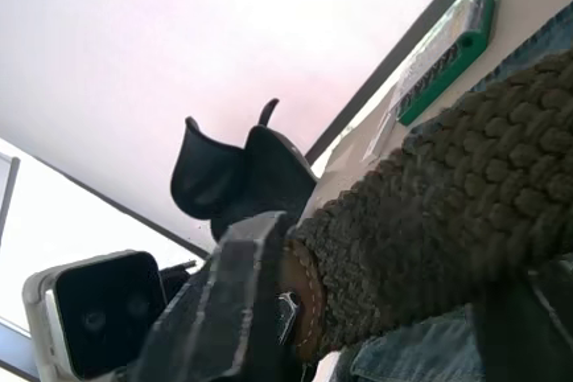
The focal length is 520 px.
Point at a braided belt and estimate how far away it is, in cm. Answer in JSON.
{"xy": [549, 177], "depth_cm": 7.2}
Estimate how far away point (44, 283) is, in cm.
18.5
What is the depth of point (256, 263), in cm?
7.8
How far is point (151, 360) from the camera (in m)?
0.064
